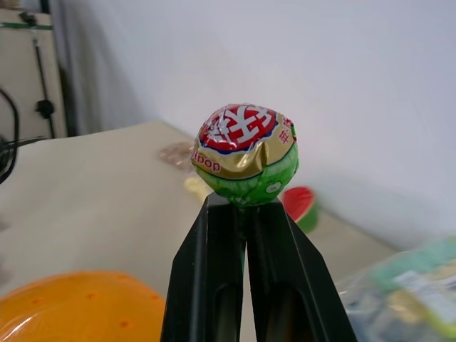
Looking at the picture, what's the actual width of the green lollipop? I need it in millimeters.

27 millimeters, roughly.

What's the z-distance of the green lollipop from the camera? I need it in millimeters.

Estimated at 67 millimeters.

